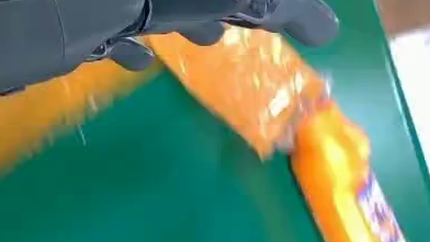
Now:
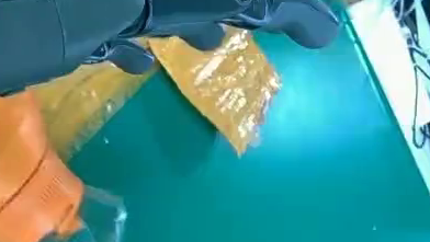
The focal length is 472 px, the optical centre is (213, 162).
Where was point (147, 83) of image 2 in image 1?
[144, 82]
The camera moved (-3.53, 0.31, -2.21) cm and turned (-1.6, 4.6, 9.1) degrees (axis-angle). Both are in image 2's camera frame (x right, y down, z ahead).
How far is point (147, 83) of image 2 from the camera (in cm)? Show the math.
In image 1: (144, 82)
Lens distortion: small
Without the rotation = (144, 82) rotated by (1.6, -4.6, -9.1) degrees = (91, 82)
Shift in x = 91 - 147 = -56 px
Pixels from centre = 91 - 213 = -122 px
Depth = (focal length · move right - pixels from centre · move ahead) / shift = (472 · (-3.53) - (-122) · (-2.21)) / (-56) = (-1666.16 - 269.62) / (-56) = -1935.78 / (-56) = 34.6 cm
